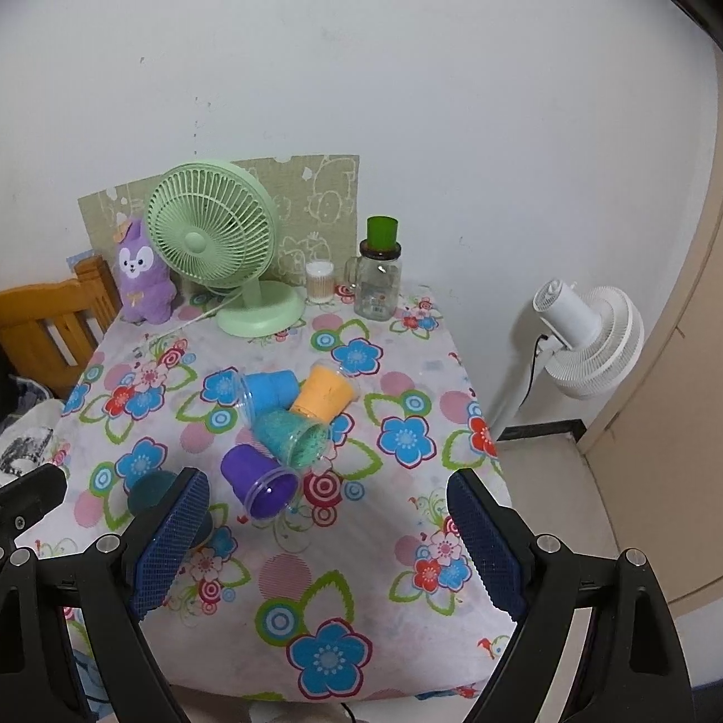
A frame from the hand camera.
How far does the blue cup at (263, 392) lie from the point of view of this shot (inches)?
17.3 in
distance from camera to the green cap at (380, 227) (inches)?
20.4 in
What would a ruler say the purple cup at (247, 462) is, lengthwise (inches)?
3.6 in
Distance, the green cap at (380, 227) to the blue cup at (263, 392) (inches)?
12.9 in
